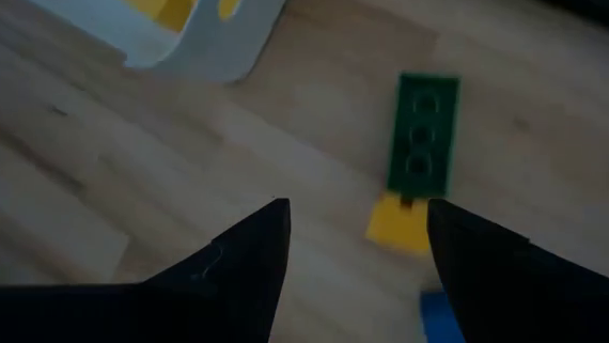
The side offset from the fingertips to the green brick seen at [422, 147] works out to 3.8 cm right.
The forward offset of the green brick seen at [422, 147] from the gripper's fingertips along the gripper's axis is 7.5 cm.
